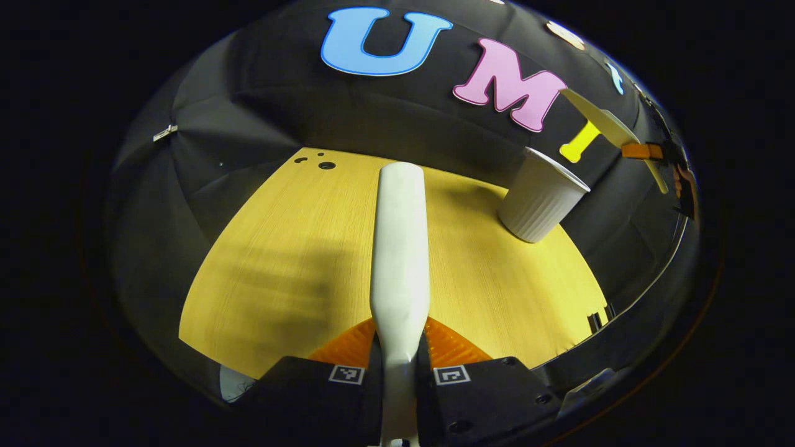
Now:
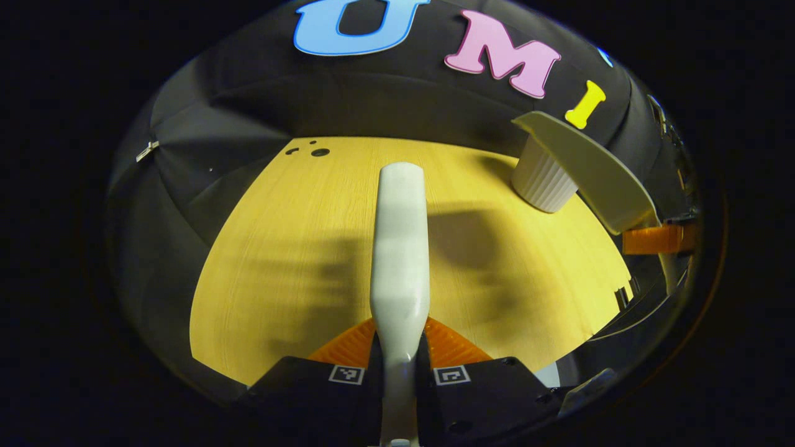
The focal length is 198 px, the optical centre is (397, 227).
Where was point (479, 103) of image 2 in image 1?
[480, 134]
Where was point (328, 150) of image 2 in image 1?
[334, 164]
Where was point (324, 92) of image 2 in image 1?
[339, 107]
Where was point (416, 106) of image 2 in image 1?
[421, 132]
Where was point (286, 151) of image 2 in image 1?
[294, 159]
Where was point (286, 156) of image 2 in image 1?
[294, 164]
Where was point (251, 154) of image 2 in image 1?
[260, 157]
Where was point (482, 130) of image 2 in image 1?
[479, 160]
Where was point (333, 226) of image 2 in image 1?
[333, 237]
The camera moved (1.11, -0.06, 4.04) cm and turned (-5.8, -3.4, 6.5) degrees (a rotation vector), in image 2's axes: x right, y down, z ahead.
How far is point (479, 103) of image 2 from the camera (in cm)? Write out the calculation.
Match in image 1: (480, 134)
Lens distortion: too large to triangulate
Estimated depth ≈ 47.2 cm
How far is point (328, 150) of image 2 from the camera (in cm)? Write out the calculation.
Match in image 1: (334, 164)
Lens distortion: too large to triangulate
Estimated depth ≈ 52.8 cm
